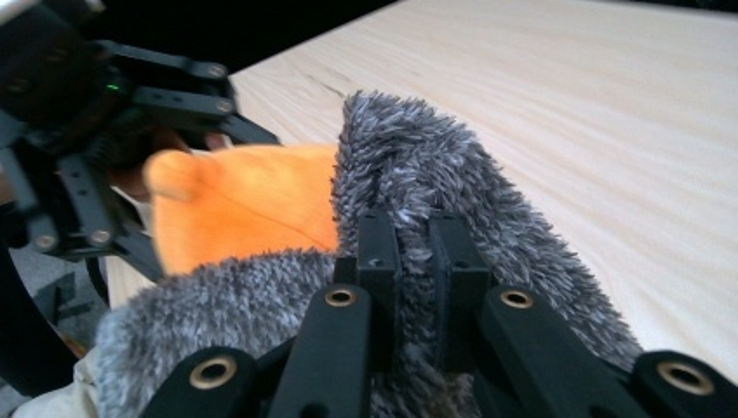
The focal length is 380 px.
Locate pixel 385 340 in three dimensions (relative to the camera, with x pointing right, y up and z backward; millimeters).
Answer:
(3, -26, -75)

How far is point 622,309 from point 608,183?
9.5cm

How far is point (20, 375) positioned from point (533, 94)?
1.924ft

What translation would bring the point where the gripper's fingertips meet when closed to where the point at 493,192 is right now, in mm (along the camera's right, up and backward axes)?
(29, 11, -2)

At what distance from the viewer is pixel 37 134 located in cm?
16.7

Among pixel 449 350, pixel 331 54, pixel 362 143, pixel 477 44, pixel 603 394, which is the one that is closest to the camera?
pixel 603 394

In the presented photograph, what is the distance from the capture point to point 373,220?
0.095m

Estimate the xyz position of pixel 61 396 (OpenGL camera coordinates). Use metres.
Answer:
(-0.251, -0.153, -0.308)

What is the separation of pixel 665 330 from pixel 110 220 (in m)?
0.256

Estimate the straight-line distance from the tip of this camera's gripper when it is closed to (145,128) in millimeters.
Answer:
150

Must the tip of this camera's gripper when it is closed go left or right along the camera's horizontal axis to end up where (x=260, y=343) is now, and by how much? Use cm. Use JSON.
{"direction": "left", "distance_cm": 3.2}

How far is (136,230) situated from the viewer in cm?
16.3

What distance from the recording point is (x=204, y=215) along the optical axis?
136 mm

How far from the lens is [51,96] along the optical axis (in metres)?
0.166

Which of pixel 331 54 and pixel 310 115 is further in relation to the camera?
pixel 331 54

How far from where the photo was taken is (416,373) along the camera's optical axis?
0.080 metres

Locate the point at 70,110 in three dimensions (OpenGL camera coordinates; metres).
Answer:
(-0.138, 0.046, -0.174)

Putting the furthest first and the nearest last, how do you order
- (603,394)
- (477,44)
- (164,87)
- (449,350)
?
1. (477,44)
2. (164,87)
3. (449,350)
4. (603,394)

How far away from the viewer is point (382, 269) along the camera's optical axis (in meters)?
0.073

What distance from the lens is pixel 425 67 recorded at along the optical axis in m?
0.427

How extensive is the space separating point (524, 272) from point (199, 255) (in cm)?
10.5

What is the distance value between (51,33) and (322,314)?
174 mm

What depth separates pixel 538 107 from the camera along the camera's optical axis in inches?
12.92

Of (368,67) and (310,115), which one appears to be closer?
(310,115)

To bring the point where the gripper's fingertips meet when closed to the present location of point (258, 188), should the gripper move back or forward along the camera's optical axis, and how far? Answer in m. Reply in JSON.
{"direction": "forward", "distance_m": 0.027}

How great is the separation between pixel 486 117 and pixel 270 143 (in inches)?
8.64

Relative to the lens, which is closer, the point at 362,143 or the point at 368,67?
the point at 362,143
